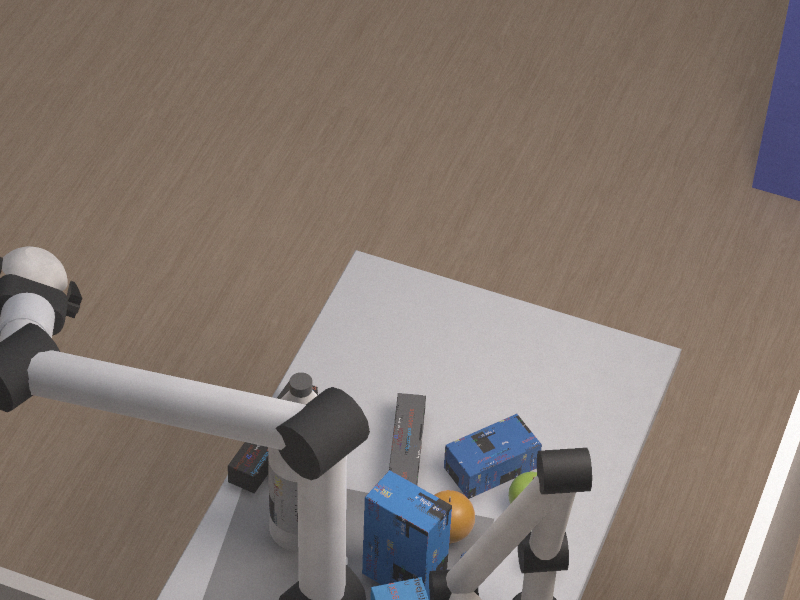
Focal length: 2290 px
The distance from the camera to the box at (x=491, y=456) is 11 feet.
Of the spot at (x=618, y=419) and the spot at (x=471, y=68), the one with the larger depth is the spot at (x=471, y=68).
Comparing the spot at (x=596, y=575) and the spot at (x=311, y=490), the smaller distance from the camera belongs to the spot at (x=311, y=490).
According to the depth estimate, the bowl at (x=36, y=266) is 10 feet from the camera.
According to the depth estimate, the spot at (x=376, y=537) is 10 feet from the camera.
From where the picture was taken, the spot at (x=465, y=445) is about 11 feet away.
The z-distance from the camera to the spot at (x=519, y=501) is 9 feet.
